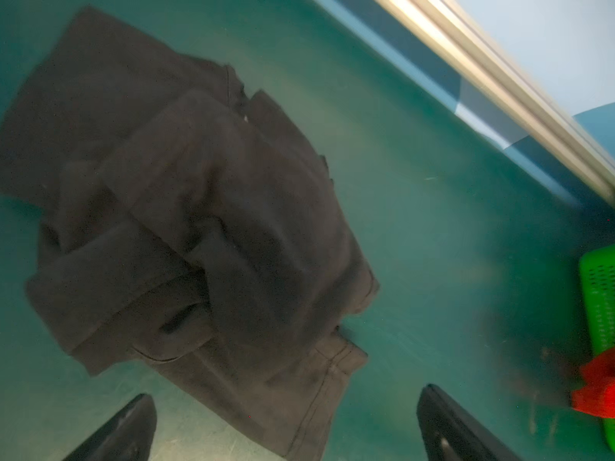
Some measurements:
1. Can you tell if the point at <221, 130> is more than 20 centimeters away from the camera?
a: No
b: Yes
a: No
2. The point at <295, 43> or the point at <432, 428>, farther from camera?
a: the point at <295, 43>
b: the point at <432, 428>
a: the point at <295, 43>
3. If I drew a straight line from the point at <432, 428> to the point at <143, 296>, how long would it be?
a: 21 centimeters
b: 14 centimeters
b: 14 centimeters
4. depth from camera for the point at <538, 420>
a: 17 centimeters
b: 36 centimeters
b: 36 centimeters
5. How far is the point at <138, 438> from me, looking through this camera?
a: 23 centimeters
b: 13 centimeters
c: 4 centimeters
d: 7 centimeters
d: 7 centimeters
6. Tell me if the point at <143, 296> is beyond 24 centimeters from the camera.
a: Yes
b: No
b: No
